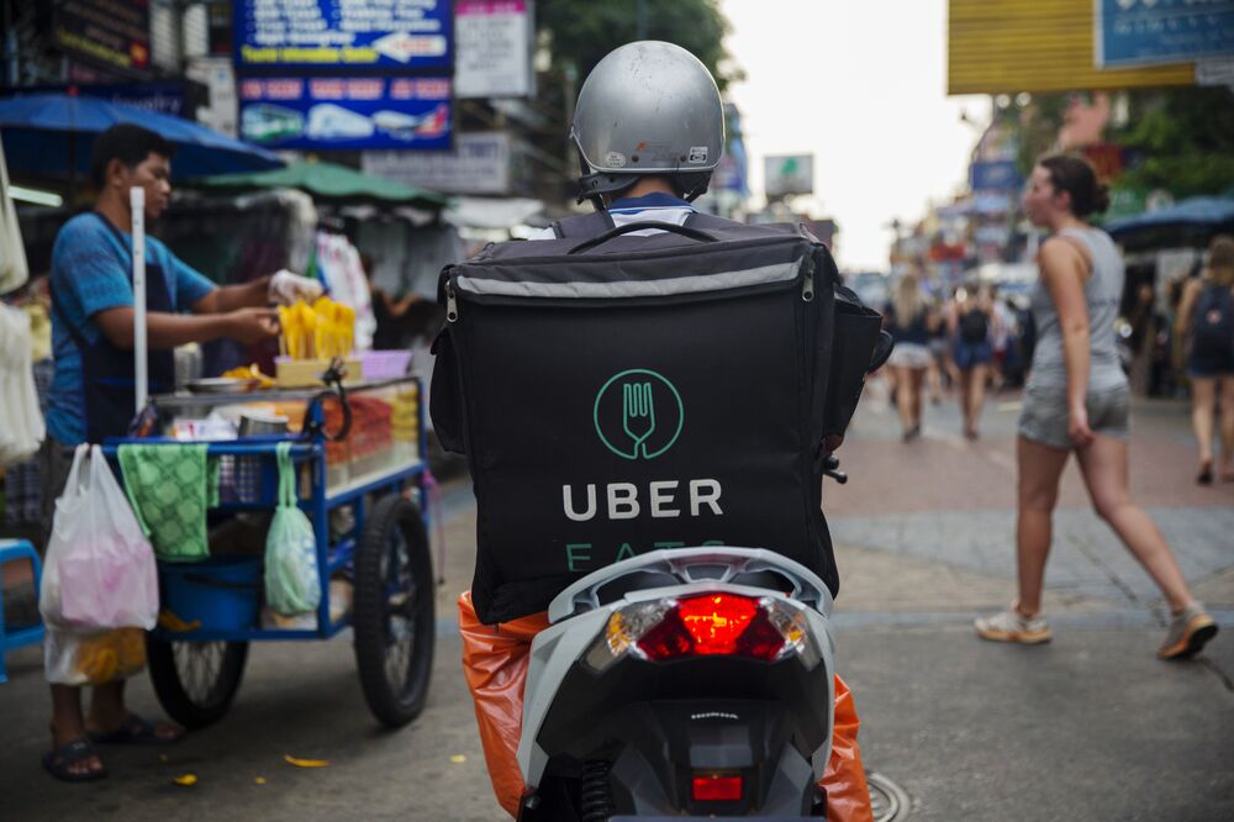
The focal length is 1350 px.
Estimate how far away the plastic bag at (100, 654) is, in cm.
426.2
